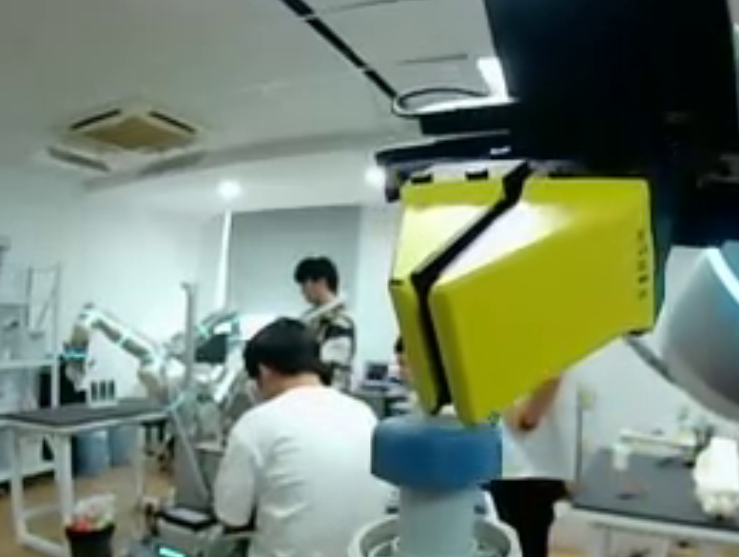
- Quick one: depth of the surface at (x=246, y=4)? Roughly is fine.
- 2.5 meters
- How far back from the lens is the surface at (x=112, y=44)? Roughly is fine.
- 2.7 meters
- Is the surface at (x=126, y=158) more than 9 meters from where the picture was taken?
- no
